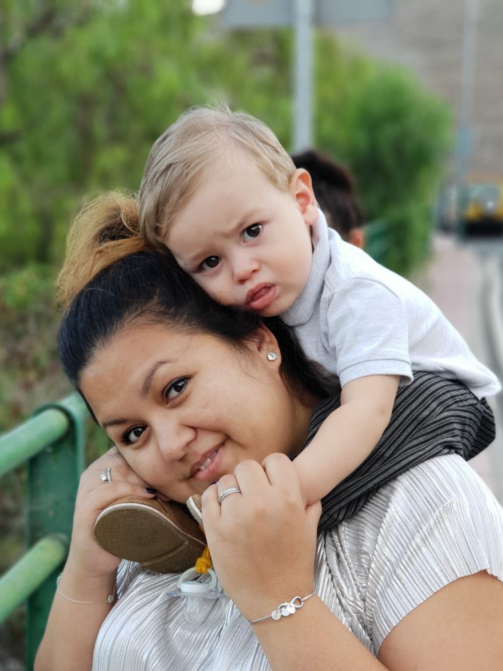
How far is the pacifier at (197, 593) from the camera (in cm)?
158.4
